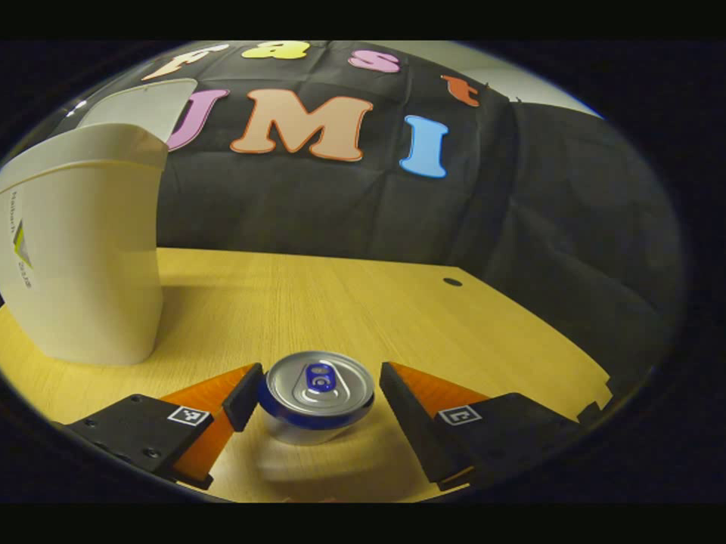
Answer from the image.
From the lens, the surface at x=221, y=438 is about 65 mm away.
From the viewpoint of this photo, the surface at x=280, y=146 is 513 mm away.
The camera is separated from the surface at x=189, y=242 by 594 mm.
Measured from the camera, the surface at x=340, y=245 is 714 mm away.
